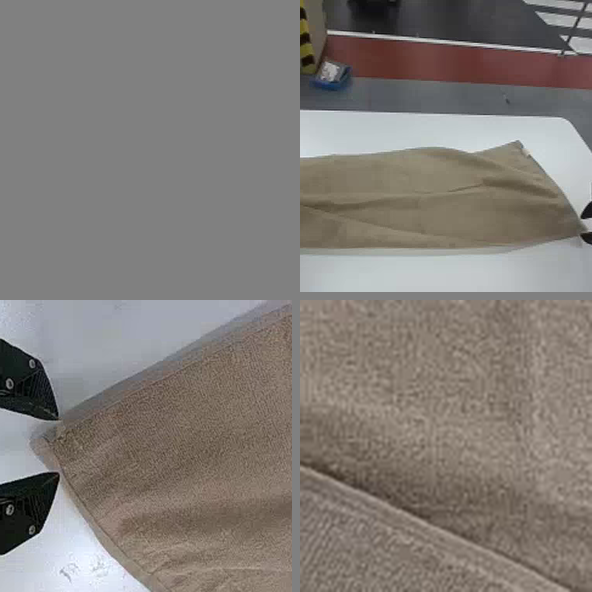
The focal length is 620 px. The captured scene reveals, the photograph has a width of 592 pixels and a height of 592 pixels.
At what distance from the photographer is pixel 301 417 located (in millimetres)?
255

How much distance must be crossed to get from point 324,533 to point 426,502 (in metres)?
0.045

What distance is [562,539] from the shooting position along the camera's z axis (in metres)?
0.276

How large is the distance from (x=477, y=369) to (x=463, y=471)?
5.0 centimetres

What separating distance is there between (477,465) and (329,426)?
6.6 cm

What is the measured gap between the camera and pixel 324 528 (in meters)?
0.251

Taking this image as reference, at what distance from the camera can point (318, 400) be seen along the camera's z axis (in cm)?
25.9

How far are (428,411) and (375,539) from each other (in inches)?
2.40

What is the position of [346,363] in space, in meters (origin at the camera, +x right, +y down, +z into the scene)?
(-0.044, -0.036, 0.269)

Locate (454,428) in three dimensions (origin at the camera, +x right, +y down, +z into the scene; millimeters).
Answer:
(3, -8, 274)

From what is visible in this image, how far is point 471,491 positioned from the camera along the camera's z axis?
0.268m

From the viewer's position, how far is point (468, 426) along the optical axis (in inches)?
10.85

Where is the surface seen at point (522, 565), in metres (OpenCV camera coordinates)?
(0.033, 0.051, 0.269)

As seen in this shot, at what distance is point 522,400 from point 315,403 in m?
0.094

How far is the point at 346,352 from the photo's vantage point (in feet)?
0.888

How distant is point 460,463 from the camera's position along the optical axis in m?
0.268

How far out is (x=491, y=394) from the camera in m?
0.283

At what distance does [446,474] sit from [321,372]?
0.229 feet
